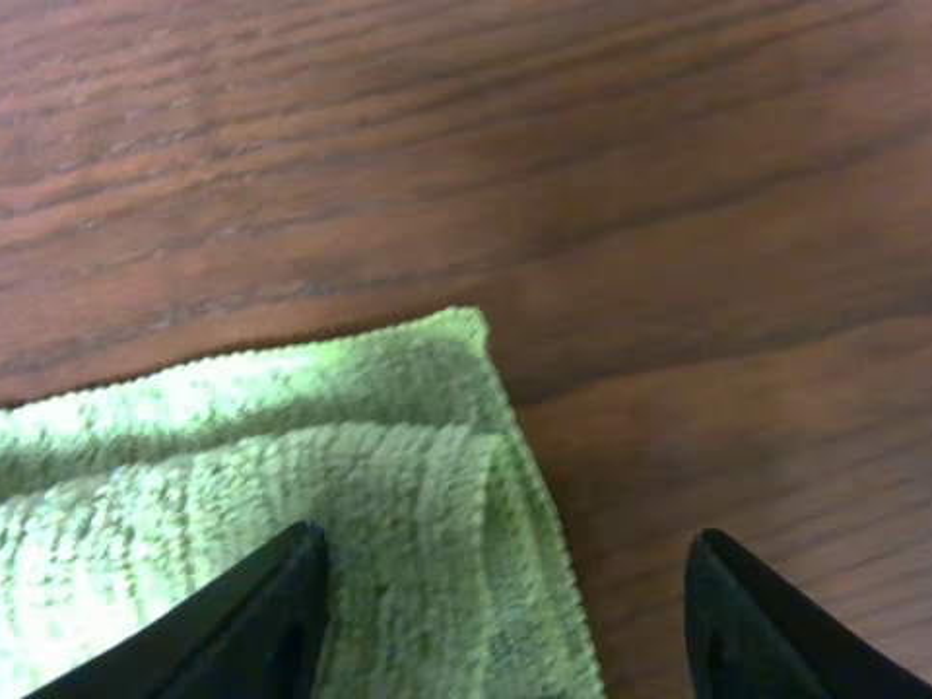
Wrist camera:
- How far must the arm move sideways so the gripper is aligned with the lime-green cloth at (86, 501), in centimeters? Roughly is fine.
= 6 to the left
